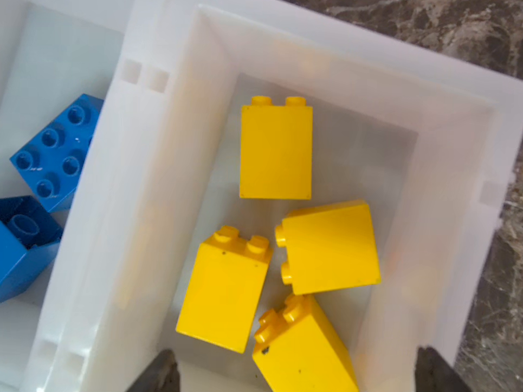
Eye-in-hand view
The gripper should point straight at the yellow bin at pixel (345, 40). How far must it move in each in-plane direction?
0.7 inches right, 2.7 inches up

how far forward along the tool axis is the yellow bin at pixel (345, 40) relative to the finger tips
2.3 inches

